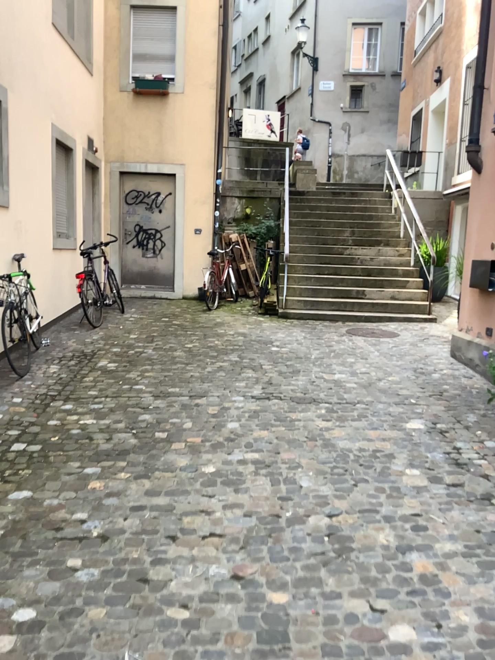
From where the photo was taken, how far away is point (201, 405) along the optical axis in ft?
14.6

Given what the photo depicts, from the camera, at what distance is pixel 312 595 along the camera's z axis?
2.25 meters

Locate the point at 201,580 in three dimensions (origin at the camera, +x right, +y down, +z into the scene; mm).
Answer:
(-195, 1104, 2336)

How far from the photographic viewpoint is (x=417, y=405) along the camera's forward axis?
4504 mm

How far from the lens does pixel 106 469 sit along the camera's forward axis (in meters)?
3.32

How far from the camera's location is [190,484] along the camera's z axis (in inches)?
124

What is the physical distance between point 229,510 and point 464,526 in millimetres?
1196

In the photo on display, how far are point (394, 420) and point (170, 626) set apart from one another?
8.40ft

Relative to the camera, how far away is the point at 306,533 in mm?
2674

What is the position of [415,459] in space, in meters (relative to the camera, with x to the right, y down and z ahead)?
(1.08, 0.87, 3.49)

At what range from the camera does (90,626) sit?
2070 mm

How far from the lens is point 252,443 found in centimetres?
372

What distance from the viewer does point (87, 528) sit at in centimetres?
270

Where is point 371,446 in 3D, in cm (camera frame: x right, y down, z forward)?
(85, 84, 369)

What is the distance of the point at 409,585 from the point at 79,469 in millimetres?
1991

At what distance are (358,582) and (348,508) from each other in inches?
23.5
